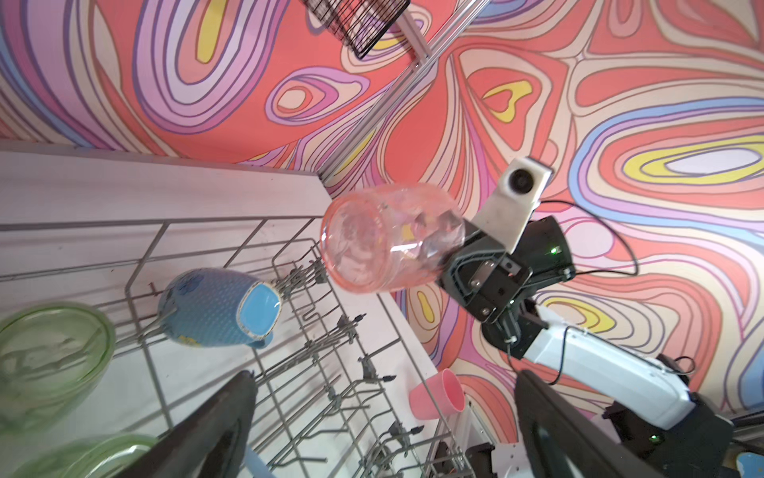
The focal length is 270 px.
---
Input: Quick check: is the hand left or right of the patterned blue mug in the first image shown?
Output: right
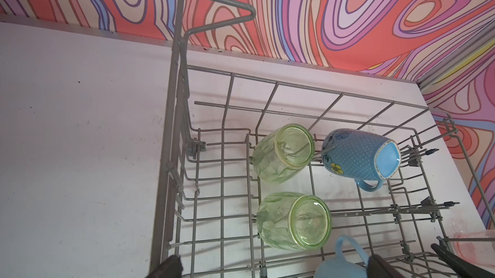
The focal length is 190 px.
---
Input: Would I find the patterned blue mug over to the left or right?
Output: right
